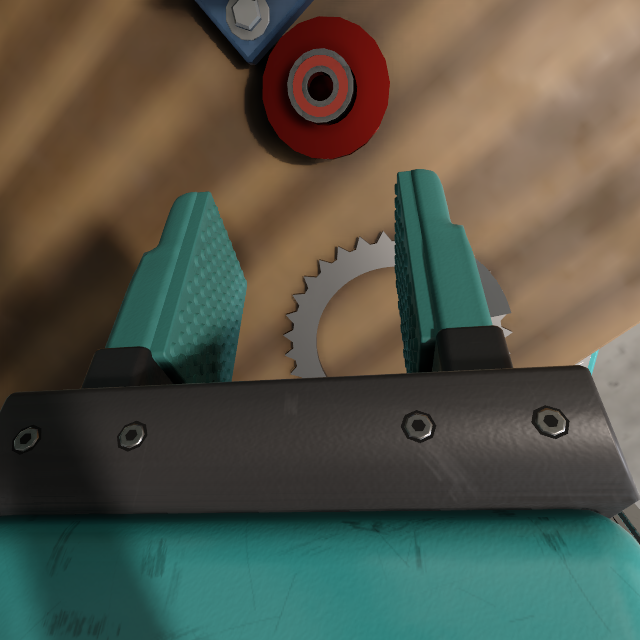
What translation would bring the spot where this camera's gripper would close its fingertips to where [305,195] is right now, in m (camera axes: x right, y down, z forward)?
(-0.006, -0.043, 0.111)

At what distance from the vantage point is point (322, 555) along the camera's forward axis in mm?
54

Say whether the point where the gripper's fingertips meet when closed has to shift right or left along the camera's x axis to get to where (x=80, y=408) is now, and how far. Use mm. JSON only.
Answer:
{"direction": "left", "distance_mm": 37}

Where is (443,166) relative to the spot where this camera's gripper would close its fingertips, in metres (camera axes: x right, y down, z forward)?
(0.066, -0.055, 0.100)

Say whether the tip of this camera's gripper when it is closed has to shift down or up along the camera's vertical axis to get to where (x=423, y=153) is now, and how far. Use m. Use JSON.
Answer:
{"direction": "up", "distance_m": 0.061}

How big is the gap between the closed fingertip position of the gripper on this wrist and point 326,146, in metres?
0.104

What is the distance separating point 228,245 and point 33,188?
19.4 centimetres

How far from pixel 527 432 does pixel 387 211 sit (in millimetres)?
194

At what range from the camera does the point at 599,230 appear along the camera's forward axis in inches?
9.13

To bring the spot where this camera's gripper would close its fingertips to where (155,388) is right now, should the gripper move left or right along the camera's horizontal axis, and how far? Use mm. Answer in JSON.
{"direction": "left", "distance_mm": 25}

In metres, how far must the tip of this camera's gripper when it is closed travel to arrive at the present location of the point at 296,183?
0.120

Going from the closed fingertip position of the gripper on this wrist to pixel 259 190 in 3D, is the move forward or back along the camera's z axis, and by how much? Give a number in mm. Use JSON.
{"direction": "forward", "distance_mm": 112}

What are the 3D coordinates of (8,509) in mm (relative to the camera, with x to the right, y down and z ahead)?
(-45, 27, 63)

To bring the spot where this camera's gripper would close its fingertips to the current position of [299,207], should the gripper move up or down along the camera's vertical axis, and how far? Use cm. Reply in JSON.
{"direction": "up", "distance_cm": 3.7}

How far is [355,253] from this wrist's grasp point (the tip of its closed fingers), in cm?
11.8

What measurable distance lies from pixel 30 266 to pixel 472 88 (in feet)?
0.883

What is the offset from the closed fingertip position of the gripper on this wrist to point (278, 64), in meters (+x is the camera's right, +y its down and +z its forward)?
(-0.017, -0.094, 0.075)

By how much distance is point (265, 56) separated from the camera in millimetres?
220

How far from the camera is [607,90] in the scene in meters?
0.211

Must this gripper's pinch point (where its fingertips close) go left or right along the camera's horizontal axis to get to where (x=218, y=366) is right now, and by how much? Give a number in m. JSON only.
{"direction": "left", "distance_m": 0.024}
